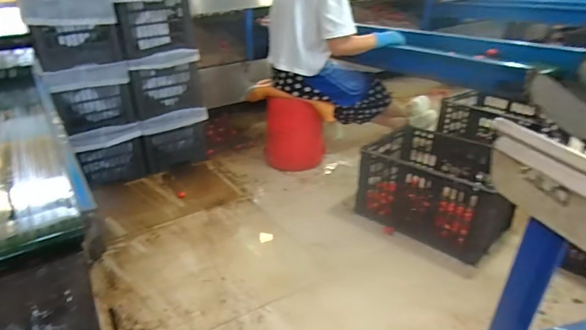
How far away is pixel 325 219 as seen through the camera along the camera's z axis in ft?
5.099

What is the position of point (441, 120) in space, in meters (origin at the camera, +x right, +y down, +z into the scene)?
(0.728, -0.216, 2.092)

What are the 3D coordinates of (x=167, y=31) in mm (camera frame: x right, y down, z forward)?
(-589, -616, 1802)

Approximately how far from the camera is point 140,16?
169.3 centimetres

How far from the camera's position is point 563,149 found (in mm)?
542

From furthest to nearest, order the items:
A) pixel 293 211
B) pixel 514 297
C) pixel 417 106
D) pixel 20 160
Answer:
pixel 417 106 > pixel 293 211 > pixel 20 160 > pixel 514 297

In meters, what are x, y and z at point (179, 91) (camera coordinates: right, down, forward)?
(-0.559, -0.355, 1.878)

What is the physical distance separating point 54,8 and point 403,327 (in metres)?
1.721

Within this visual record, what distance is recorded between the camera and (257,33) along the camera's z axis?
8.499 ft

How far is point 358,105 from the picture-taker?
6.402 feet

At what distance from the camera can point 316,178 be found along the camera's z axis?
6.147ft

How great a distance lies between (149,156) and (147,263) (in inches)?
29.53

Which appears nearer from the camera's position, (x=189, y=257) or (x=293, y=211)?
(x=189, y=257)

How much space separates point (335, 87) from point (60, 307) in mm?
1448

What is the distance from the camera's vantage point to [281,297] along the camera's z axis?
1.185 meters

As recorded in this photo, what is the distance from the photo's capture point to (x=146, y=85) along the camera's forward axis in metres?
1.761

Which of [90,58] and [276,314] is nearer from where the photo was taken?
[276,314]

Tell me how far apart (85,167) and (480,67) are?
1661 mm

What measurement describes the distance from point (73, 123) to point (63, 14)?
440 millimetres

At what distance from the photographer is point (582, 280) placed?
4.242 ft

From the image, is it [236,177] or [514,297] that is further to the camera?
[236,177]

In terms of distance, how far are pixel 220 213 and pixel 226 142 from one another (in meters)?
0.767

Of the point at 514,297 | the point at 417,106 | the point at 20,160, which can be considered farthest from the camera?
the point at 417,106
